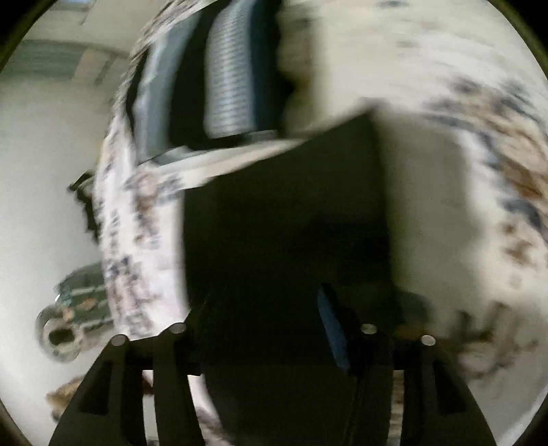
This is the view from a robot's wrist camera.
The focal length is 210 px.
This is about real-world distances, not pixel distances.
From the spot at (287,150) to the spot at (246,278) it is 13.8 cm.
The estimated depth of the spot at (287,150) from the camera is 19.1 cm.
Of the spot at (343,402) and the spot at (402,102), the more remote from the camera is the spot at (343,402).
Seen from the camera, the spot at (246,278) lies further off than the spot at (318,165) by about 5.3 cm.
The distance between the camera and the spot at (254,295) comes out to 22.0 cm.
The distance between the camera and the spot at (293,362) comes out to 19.2 cm.
